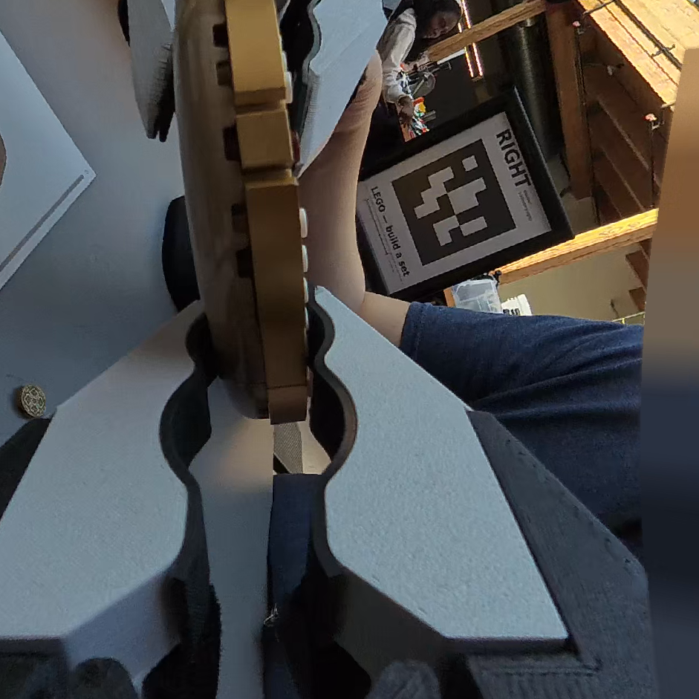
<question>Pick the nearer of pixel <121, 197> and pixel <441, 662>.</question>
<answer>Pixel <441, 662></answer>
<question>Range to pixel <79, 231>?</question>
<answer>32.9 cm</answer>
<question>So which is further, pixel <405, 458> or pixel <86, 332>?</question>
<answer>Pixel <86, 332></answer>
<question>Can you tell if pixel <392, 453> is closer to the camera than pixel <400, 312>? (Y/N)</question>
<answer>Y</answer>
